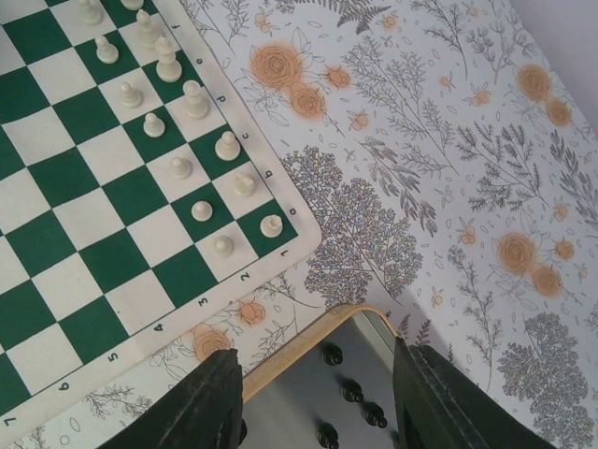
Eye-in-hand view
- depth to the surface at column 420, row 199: 359 millimetres.
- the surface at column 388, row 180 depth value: 357 millimetres.
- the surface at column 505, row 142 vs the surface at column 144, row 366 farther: The surface at column 505, row 142.
